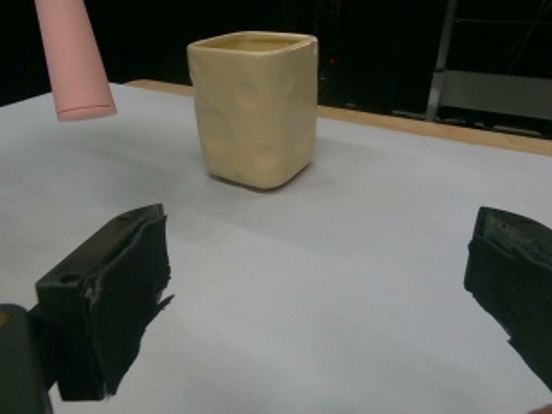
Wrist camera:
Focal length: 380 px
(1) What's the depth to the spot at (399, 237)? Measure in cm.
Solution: That's 25.6 cm.
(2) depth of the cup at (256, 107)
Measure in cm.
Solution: I'd estimate 26.7 cm.
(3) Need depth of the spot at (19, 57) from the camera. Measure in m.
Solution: Somewhere near 0.733 m.
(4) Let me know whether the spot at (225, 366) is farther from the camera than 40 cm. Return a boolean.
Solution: false
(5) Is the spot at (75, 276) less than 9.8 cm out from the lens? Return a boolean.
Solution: true
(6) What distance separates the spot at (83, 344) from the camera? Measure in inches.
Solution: Around 2.5 in.
